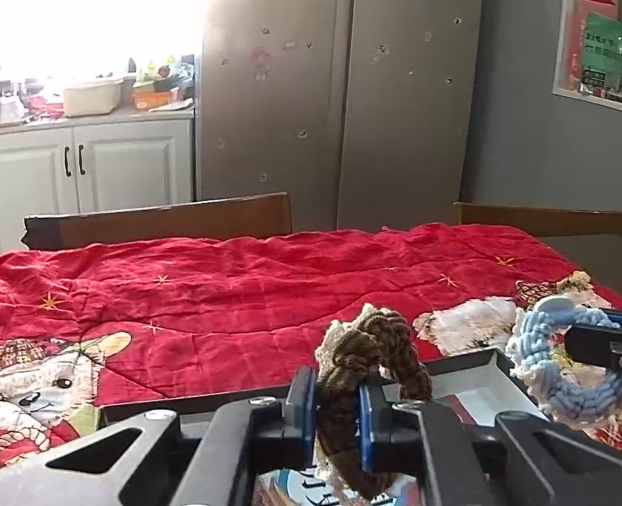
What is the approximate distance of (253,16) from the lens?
4.152ft

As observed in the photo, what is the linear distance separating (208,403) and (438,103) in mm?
1436

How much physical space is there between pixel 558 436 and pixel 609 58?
1368mm

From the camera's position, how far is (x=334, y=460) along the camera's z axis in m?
0.141

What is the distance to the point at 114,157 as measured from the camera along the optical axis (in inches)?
64.92

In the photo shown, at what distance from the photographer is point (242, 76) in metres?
1.333

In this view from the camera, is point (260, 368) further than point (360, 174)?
No

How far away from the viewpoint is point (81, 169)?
1.628m

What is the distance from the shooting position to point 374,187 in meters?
1.561

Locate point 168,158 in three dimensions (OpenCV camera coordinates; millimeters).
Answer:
(-533, -353, 1705)

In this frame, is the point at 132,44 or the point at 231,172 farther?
the point at 132,44

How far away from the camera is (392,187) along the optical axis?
157.7cm

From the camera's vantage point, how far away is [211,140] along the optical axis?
54.78 inches

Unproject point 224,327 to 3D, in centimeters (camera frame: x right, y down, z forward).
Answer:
(-8.6, 7.3, 46.4)

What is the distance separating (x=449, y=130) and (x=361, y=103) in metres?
0.336

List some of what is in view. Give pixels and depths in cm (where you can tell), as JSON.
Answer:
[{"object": "brown braided ring", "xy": [374, 345]}, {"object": "black tray", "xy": [470, 365], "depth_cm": 37.8}, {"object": "tall fridge", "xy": [342, 50], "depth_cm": 136.9}]

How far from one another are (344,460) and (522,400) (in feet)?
0.867

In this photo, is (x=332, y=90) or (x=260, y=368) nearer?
(x=260, y=368)
